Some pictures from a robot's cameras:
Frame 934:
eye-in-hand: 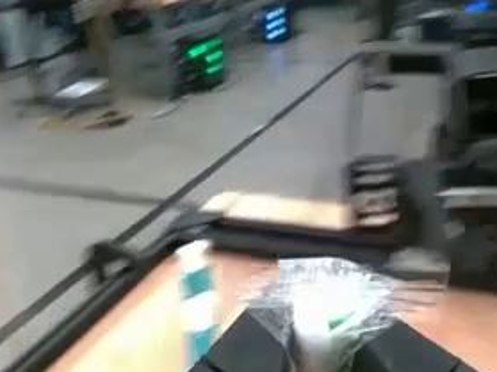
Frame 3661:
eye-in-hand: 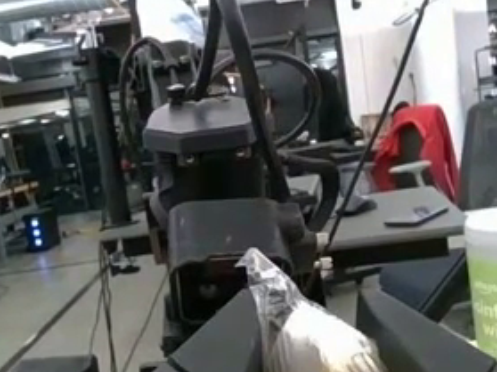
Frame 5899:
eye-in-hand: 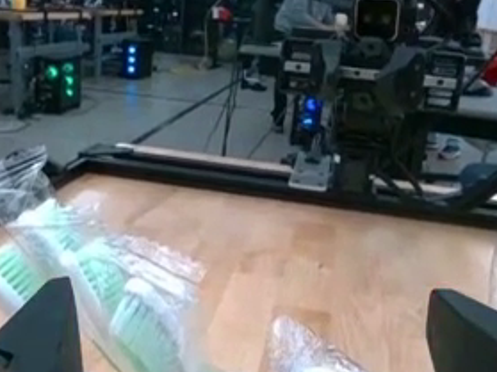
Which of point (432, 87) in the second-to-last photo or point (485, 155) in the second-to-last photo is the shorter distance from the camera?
point (485, 155) in the second-to-last photo

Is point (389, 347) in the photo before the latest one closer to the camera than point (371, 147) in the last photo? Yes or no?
yes

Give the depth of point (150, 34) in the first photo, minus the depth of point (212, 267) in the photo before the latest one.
5345 mm

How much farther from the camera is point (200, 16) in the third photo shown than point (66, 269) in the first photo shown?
3449 mm

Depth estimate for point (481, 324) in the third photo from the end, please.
560 mm

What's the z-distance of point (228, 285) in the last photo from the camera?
524 mm

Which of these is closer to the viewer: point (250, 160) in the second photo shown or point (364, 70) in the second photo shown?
point (250, 160) in the second photo shown

